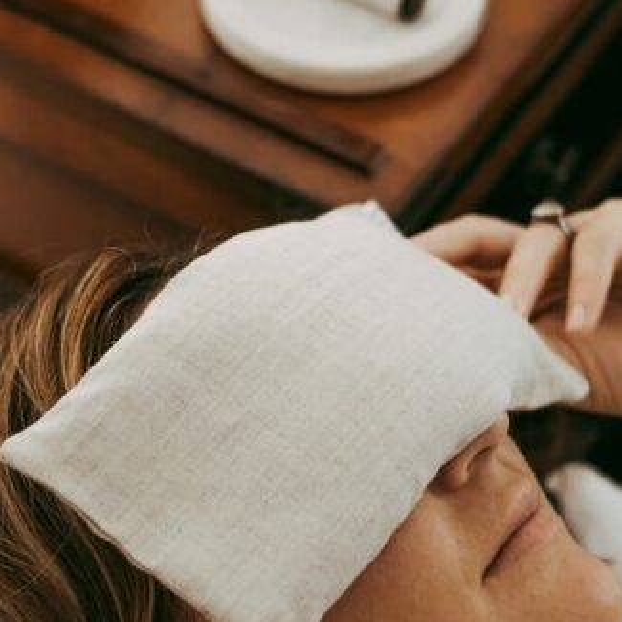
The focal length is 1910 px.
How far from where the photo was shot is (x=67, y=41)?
100 cm

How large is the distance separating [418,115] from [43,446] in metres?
0.34

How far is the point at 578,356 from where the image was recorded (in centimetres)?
103

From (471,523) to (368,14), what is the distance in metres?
0.32

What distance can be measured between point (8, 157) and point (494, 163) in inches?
10.8

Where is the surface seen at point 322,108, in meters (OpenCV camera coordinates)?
(0.01, -0.10, 0.99)

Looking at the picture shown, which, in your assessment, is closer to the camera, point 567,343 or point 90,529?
point 90,529

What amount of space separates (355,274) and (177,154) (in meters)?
0.24

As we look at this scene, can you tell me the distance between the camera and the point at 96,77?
99 cm

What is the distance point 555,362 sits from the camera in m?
0.84

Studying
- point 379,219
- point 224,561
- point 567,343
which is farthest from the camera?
point 567,343

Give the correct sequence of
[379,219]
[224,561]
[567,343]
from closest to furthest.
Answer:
[224,561]
[379,219]
[567,343]

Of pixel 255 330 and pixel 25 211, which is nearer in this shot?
pixel 255 330

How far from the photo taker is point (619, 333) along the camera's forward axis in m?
1.04

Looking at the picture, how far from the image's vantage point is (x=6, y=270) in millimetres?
1144

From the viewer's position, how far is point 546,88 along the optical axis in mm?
1082

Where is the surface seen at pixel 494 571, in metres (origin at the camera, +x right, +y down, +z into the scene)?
(0.08, 0.11, 0.82)

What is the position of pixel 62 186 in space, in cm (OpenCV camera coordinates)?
(-14, -7, 107)

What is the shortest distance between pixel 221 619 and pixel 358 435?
0.09m

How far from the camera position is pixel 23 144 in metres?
1.04

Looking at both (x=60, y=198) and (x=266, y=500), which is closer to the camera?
(x=266, y=500)

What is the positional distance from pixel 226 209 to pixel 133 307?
0.56ft

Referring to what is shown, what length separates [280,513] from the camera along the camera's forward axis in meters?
0.73
